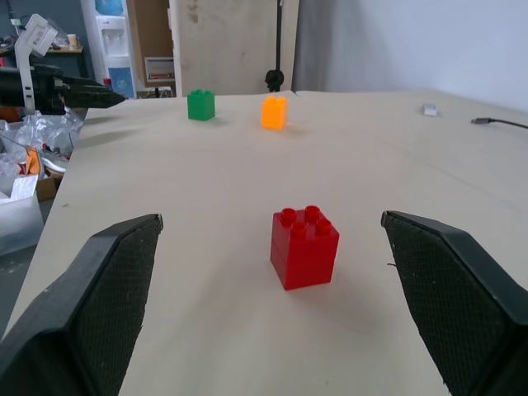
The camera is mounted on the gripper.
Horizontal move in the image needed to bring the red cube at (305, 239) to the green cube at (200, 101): left.
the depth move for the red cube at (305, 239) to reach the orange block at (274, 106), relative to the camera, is farther
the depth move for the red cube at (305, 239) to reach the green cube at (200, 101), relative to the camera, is farther
